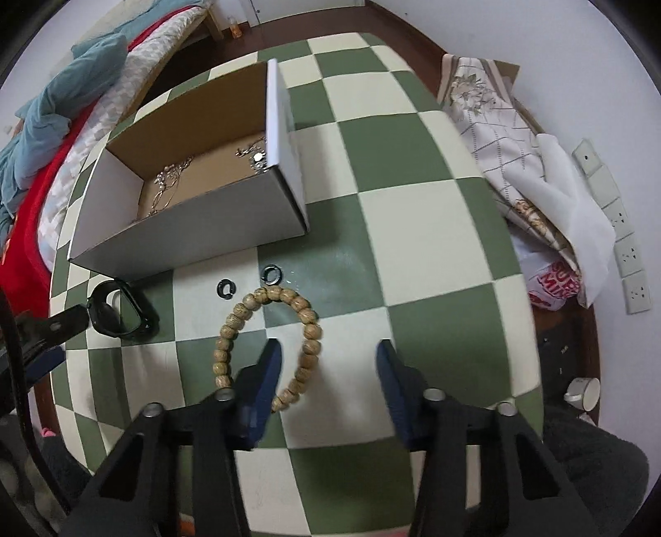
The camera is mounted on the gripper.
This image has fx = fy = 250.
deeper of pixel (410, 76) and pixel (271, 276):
Pixel (410, 76).
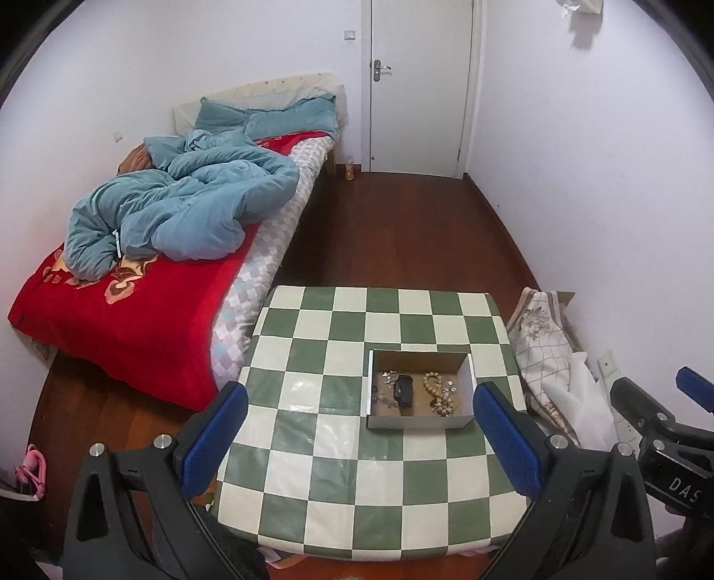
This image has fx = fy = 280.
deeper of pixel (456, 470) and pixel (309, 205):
Pixel (309, 205).
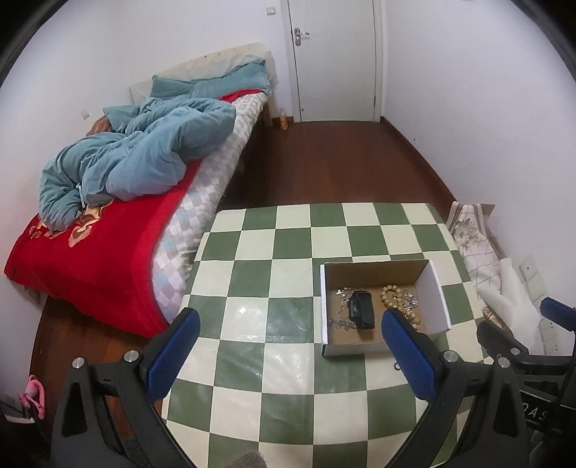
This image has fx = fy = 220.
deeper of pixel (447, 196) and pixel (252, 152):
Pixel (252, 152).
